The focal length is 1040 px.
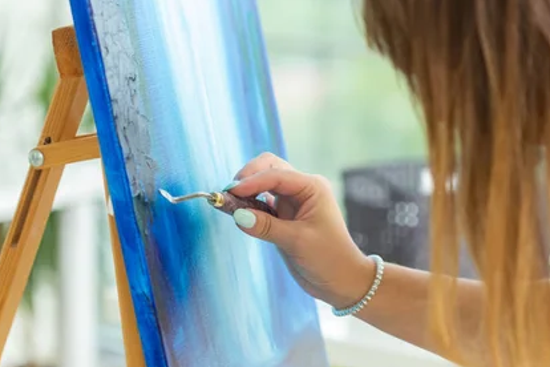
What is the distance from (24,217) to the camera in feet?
3.02

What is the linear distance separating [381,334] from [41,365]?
3.96 feet

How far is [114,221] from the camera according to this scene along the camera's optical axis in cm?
82

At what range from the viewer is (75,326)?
2.13 meters

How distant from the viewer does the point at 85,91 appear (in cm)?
91

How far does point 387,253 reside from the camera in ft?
6.18

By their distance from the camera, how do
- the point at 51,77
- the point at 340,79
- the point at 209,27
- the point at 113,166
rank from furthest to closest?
the point at 340,79, the point at 51,77, the point at 209,27, the point at 113,166

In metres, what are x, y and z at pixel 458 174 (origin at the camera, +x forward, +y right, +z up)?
(0.87, 0.15, 0.01)

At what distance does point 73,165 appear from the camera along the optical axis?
208 cm

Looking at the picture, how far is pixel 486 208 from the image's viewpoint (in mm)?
858

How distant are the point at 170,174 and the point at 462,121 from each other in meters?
0.25

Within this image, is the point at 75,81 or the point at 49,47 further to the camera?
the point at 49,47

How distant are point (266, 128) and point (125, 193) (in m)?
0.40

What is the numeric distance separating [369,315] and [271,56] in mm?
2205

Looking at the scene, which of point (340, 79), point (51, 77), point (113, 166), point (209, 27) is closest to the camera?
point (113, 166)

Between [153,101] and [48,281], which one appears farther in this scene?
[48,281]

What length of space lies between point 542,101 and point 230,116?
35cm

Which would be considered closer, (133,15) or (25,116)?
(133,15)

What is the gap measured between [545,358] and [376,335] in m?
0.75

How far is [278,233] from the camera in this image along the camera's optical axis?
2.99ft

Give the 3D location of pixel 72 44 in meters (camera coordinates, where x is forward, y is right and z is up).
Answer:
(0.88, -0.17, 0.12)

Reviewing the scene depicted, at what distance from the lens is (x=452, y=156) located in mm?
863

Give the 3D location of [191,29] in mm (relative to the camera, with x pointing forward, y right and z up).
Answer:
(1009, -81, 149)
